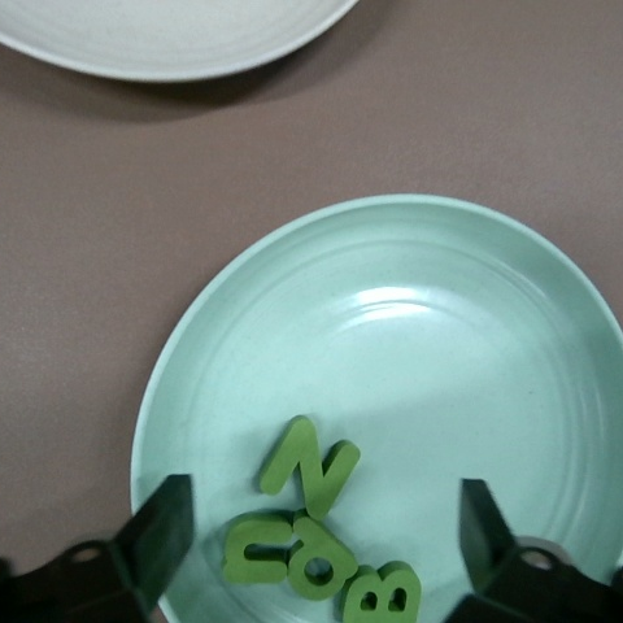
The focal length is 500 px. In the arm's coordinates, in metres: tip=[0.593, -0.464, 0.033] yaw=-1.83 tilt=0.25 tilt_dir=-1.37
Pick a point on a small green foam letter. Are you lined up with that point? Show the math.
Small green foam letter: at (297, 448)
Where the gripper would land: (314, 481)
Offset right in the picture ~ -0.006 m
Offset up in the picture ~ 0.014 m
Picture right, in the arm's axes = (cos(yaw), sin(yaw)) = (cos(-1.83), sin(-1.83)) = (-0.256, -0.967)
Picture up, in the arm's axes = (-sin(yaw), cos(yaw)) = (0.967, -0.256)
Move = offset right * picture right + offset up * picture up = -0.006 * (-0.256, -0.967) + 0.014 * (0.967, -0.256) = (0.015, 0.002) m
New position = tip + move = (0.593, -0.464) + (0.015, 0.002) = (0.608, -0.462) m
Length of the move = sqrt(0.015**2 + 0.002**2) = 0.015 m
Lined up (within 0.02 m)? 0.015 < 0.02, so yes
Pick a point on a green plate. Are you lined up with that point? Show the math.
Green plate: at (436, 336)
Where the gripper would land: (314, 481)
Offset right in the picture ~ 0.053 m
Offset up in the picture ~ 0.054 m
Picture right, in the arm's axes = (cos(yaw), sin(yaw)) = (cos(-1.83), sin(-1.83)) = (-0.256, -0.967)
Picture up, in the arm's axes = (-sin(yaw), cos(yaw)) = (0.967, -0.256)
Move = offset right * picture right + offset up * picture up = 0.053 * (-0.256, -0.967) + 0.054 * (0.967, -0.256) = (0.039, -0.065) m
New position = tip + move = (0.593, -0.464) + (0.039, -0.065) = (0.632, -0.529) m
Length of the move = sqrt(0.039**2 + (-0.065)**2) = 0.076 m
Lined up (within 0.02 m)? 0.076 >= 0.02, so no
